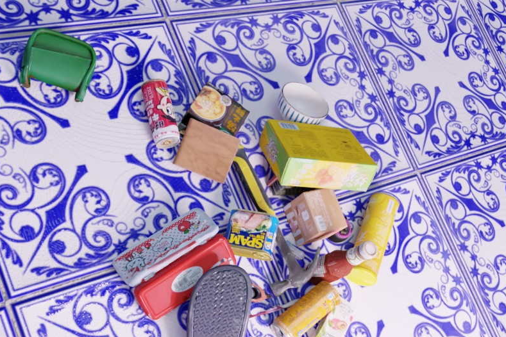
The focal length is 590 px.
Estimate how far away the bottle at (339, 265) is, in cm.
117.1
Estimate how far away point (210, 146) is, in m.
1.192
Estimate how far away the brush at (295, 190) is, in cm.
128.5
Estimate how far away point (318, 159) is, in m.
1.212
